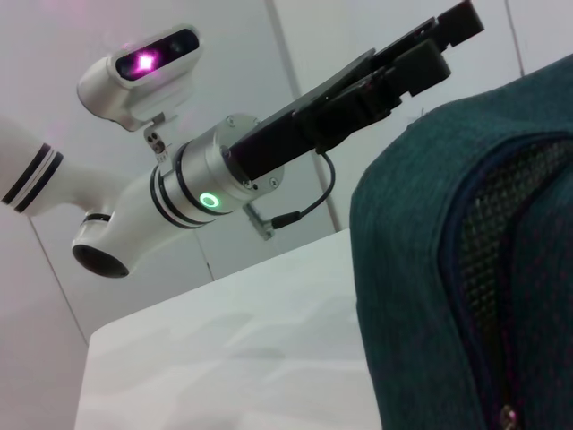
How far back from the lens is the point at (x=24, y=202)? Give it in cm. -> 40.1
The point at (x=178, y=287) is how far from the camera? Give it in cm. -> 140.7
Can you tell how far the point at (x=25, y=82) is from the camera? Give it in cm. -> 113.7
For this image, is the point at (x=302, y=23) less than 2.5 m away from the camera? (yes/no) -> yes
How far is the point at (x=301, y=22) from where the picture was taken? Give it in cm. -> 110.8
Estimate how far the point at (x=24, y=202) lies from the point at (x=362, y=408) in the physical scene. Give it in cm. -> 28.6
